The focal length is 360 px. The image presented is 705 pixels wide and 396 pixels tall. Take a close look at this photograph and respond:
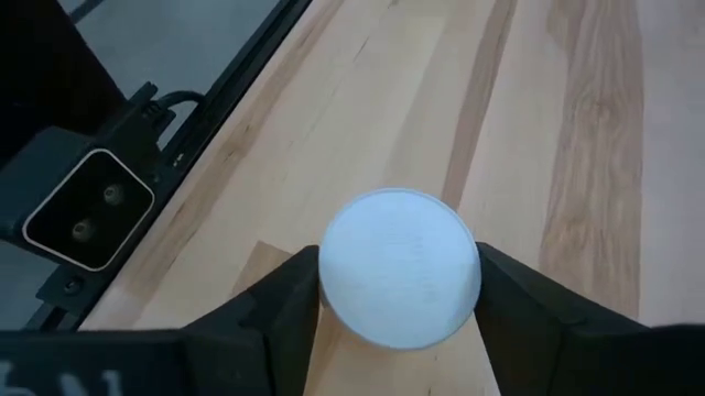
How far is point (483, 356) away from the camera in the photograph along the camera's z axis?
15.2cm

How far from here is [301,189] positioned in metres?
0.190

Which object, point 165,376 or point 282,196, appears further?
point 282,196

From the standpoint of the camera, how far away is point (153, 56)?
1.426 metres

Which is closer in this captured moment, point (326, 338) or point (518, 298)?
point (518, 298)

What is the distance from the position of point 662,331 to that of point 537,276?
0.122 feet

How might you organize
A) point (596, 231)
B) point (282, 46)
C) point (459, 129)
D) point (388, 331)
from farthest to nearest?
point (282, 46)
point (459, 129)
point (596, 231)
point (388, 331)

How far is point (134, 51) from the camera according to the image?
1439 millimetres

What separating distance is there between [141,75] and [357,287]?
161.8 centimetres

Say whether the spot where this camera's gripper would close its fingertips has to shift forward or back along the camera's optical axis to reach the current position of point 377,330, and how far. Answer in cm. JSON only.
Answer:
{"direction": "back", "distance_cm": 2.1}

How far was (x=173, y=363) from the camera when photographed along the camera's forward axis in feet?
0.118

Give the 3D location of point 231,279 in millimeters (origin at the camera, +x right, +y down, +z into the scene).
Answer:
(-59, 38, 167)

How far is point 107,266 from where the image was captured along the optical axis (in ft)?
0.529

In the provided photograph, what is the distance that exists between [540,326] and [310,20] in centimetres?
25.0

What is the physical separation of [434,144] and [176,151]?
0.473ft

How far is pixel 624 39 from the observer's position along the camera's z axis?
0.244 meters

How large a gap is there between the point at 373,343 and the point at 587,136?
19.0cm

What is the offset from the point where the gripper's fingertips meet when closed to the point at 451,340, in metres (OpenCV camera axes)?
(0.031, 0.043, 0.046)

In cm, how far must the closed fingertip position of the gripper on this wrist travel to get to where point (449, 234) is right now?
2.0

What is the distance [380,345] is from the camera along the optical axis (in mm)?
87

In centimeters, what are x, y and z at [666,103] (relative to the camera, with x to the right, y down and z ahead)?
(19.1, -5.9, 21.7)

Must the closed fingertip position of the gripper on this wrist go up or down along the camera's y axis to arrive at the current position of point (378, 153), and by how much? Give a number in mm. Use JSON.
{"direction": "up", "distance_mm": 44}

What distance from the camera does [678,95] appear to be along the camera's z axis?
8.66 inches

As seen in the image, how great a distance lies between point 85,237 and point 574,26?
0.317 meters

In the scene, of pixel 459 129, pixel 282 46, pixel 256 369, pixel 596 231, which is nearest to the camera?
pixel 256 369

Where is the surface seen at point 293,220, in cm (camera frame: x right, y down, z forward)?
(-3.2, 1.1, 18.1)
